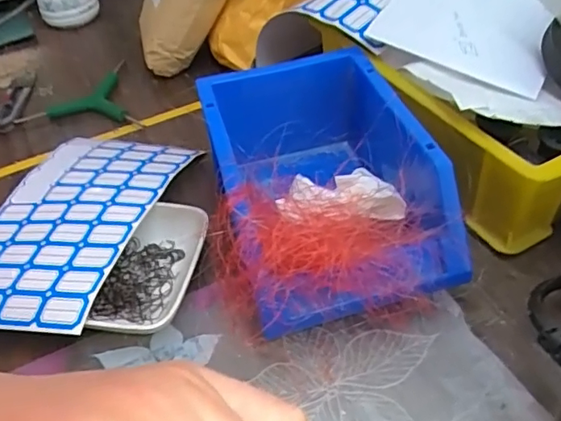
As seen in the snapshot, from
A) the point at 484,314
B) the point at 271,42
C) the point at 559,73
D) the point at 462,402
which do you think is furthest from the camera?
the point at 271,42

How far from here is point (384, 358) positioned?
0.975ft

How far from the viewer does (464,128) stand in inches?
12.81

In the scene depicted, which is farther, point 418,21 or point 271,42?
point 271,42

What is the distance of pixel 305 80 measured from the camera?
382 mm

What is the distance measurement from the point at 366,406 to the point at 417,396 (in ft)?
0.091

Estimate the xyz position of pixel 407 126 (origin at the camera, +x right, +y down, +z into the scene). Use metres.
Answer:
(0.074, -0.049, 0.313)

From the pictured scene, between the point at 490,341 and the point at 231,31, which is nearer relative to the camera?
the point at 490,341

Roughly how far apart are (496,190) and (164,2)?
35.5 cm

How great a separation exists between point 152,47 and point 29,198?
8.00 inches

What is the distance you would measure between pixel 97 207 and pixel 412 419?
239 mm

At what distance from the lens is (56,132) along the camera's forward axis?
48.7 cm

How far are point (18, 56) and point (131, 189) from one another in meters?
0.312

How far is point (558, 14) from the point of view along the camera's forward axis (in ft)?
1.101

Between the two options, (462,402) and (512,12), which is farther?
(512,12)

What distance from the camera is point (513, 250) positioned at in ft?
1.105

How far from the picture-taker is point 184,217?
1.195ft

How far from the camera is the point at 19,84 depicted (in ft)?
1.781

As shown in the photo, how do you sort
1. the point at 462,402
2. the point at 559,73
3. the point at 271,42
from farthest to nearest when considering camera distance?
the point at 271,42
the point at 559,73
the point at 462,402

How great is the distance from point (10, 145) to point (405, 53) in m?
0.356

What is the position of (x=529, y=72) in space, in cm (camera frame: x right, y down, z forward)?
(16.2, -9.0, 34.8)

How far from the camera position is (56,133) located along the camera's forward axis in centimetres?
48.7

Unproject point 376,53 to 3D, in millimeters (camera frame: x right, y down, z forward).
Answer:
(69, -112, 381)
